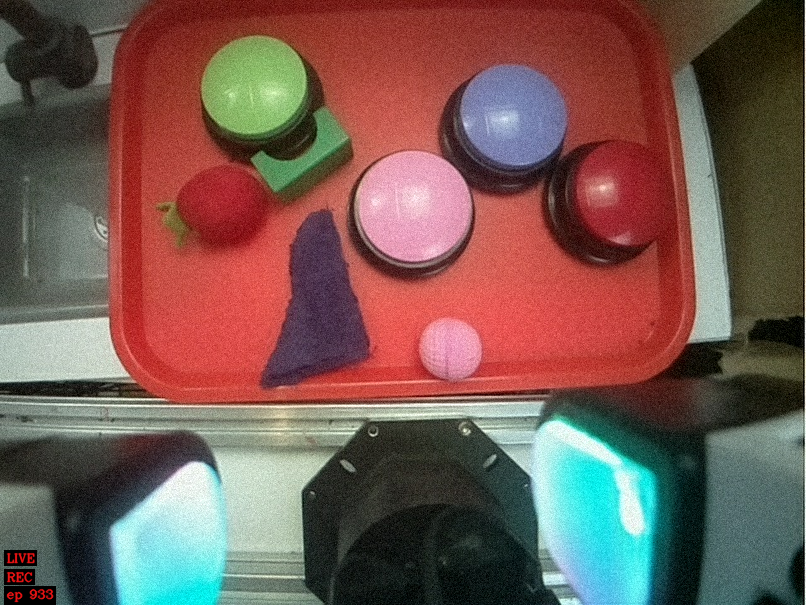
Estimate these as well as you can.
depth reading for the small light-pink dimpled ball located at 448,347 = 0.259 metres
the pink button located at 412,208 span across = 0.077 metres
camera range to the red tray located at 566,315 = 0.288 metres
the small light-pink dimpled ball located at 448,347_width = 0.039 metres
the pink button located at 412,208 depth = 0.257 metres
